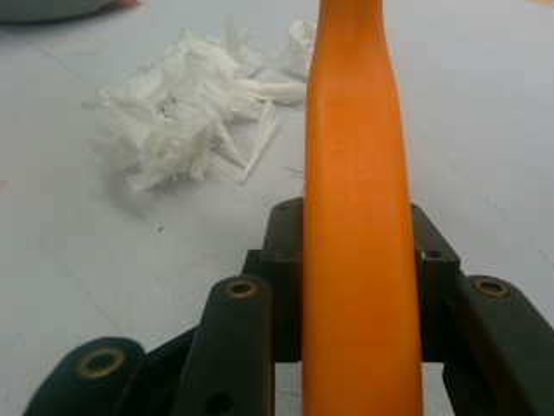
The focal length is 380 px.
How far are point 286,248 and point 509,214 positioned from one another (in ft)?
0.51

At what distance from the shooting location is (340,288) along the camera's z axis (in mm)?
72

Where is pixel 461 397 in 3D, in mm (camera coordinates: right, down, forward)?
(35, 36, 68)

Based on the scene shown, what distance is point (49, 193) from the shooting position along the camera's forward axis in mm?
228

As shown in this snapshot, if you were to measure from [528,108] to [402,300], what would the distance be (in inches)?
8.89

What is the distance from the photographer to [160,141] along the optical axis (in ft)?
0.68

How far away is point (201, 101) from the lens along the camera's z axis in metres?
0.23

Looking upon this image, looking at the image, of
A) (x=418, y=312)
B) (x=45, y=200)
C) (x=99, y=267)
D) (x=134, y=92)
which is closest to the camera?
(x=418, y=312)

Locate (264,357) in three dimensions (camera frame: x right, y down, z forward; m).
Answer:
(-0.002, 0.022, 0.055)

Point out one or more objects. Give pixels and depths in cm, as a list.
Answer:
- brush (359,215): 7.7 cm

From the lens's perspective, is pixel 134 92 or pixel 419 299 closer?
pixel 419 299

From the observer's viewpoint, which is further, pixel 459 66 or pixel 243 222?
pixel 459 66

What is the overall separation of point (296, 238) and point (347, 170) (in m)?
0.02

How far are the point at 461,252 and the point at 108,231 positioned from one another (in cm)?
18.1

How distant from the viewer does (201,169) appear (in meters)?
0.22

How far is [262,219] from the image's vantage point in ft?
0.66

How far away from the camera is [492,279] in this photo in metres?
0.07

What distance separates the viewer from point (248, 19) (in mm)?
330
